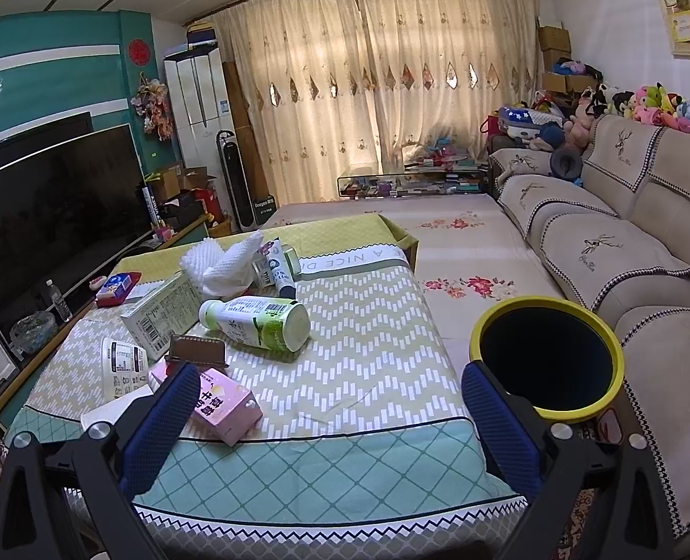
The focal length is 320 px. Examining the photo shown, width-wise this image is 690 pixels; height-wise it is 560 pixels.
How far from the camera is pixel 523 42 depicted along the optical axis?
1899mm

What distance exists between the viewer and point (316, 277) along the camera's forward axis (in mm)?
497

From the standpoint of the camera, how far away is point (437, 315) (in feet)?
3.91

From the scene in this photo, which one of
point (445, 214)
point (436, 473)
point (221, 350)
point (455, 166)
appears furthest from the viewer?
point (455, 166)

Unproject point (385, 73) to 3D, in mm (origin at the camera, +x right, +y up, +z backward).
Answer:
(392, 1863, -2427)

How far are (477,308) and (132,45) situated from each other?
321.9cm

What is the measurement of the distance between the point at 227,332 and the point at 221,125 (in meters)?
2.69

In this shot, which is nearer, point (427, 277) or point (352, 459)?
point (352, 459)

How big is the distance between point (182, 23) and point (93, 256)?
2.68 metres

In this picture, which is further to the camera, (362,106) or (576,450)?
(362,106)

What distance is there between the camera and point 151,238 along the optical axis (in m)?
1.99

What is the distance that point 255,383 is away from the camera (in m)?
0.32

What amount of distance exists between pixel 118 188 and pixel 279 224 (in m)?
1.29

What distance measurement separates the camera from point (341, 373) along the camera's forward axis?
321 millimetres

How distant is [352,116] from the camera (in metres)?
2.71

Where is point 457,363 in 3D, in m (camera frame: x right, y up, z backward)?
(0.367, -0.270, -0.964)

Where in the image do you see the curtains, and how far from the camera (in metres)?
(384, 83), 2.484 metres

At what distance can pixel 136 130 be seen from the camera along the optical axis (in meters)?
1.98
